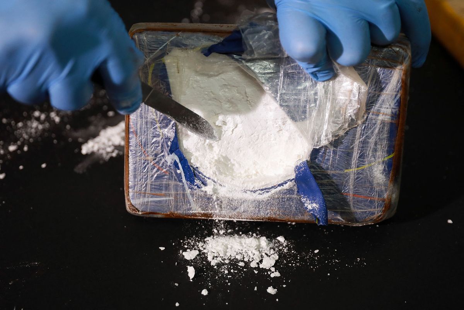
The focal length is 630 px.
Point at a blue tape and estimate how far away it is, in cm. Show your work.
Location: (310, 193)
Opposite edges: (298, 164), (324, 224)
Size in the image = sqrt((324 - 298)^2 + (224 - 164)^2) = 65 px
Physical size ≈ 4.8 cm
Depth = focal length * physical size / size in the image = 630 * 4.8 / 65 = 46.5 cm
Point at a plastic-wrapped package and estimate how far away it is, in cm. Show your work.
Location: (331, 158)
Opposite edges: (127, 135), (401, 133)
Size in the image = sqrt((401 - 127)^2 + (135 - 133)^2) = 274 px
Physical size ≈ 19.9 cm
Depth = focal length * physical size / size in the image = 630 * 19.9 / 274 = 45.8 cm
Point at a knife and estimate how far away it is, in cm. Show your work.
Location: (178, 112)
Opposite edges: (142, 89), (217, 138)
Size in the image = sqrt((217 - 142)^2 + (138 - 89)^2) = 90 px
Physical size ≈ 6.3 cm
Depth = focal length * physical size / size in the image = 630 * 6.3 / 90 = 44.1 cm
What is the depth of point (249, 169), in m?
0.47
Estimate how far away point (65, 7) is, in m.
0.37
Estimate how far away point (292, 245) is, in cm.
49.8
